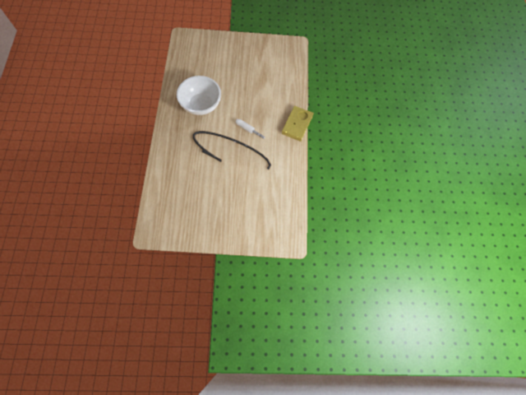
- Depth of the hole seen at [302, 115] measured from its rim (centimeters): 0.5
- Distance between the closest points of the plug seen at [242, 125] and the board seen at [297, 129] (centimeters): 3.7
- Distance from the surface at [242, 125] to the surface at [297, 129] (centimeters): 11.3
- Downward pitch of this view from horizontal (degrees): 69
